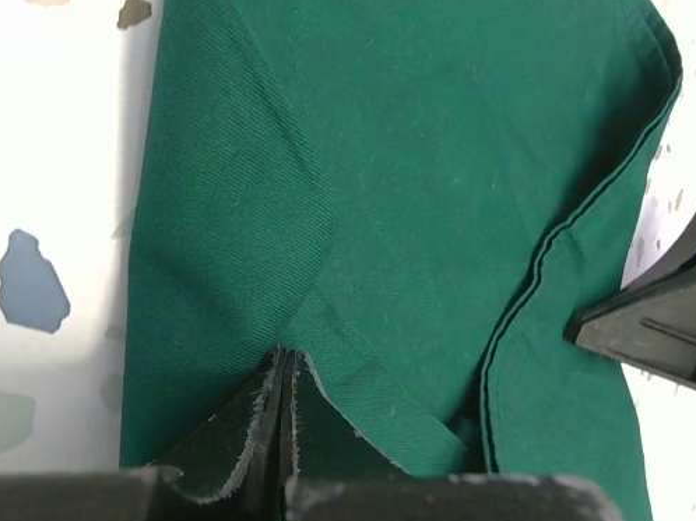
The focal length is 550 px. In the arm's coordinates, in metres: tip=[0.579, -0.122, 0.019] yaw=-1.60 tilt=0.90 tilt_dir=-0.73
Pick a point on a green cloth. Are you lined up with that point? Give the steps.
Green cloth: pixel (407, 122)
Spot straight below the gripper: (274, 350)
Offset right in the picture ≈ 0.059 m
Offset up in the picture ≈ 0.065 m
Picture right, in the arm's axes = (cos(yaw), sin(yaw)) = (cos(-1.60), sin(-1.60)) = (-0.029, -1.000)
Picture up, in the arm's axes = (-sin(yaw), cos(yaw)) = (1.000, -0.029)
Move = offset right × picture right + offset up × picture up = 0.059 × (-0.029, -1.000) + 0.065 × (1.000, -0.029) = (0.063, -0.061) m
New position = tip + move = (0.579, -0.122) + (0.063, -0.061) = (0.642, -0.183) m
Length of the move = √(0.063² + (-0.061)²) = 0.088 m
Lined up (within 0.02 m)? 0.088 ≥ 0.02, so no
